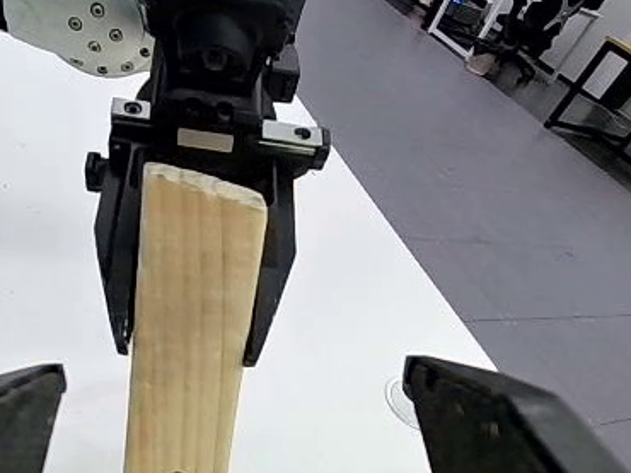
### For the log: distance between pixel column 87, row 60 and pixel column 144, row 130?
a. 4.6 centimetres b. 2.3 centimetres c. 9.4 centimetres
c. 9.4 centimetres

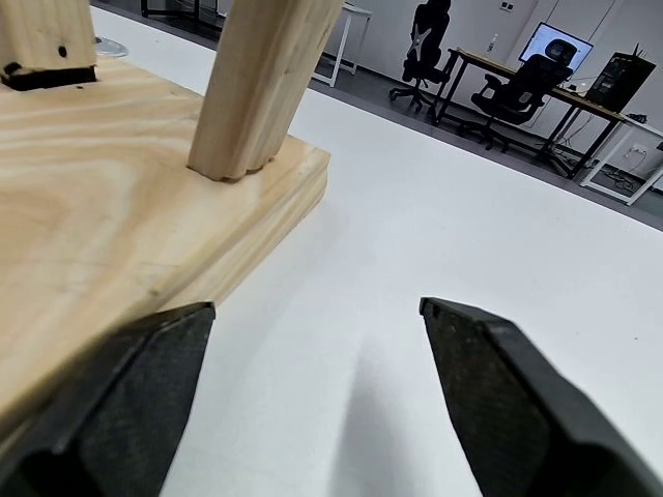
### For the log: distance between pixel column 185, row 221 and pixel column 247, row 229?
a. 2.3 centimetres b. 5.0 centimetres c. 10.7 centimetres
a. 2.3 centimetres

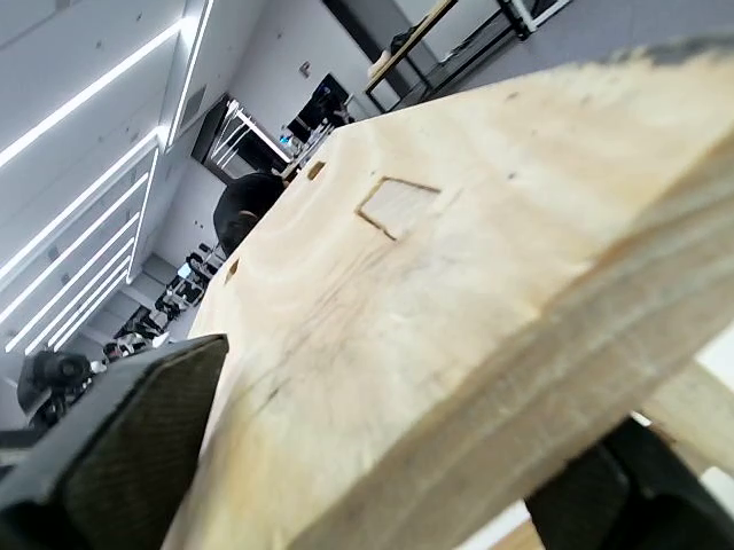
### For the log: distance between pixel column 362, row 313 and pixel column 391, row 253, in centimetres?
1.5 centimetres.

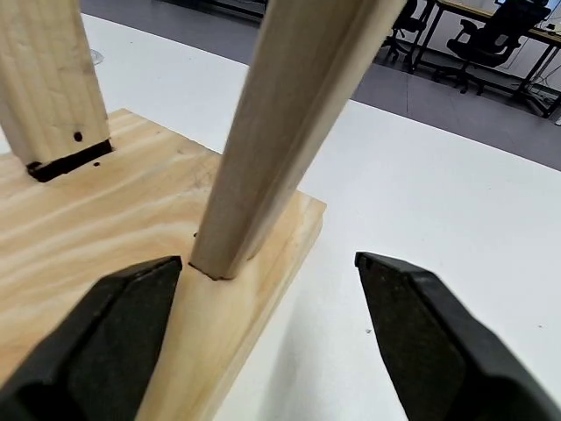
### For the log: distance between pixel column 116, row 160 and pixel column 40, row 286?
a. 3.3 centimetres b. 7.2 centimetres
b. 7.2 centimetres

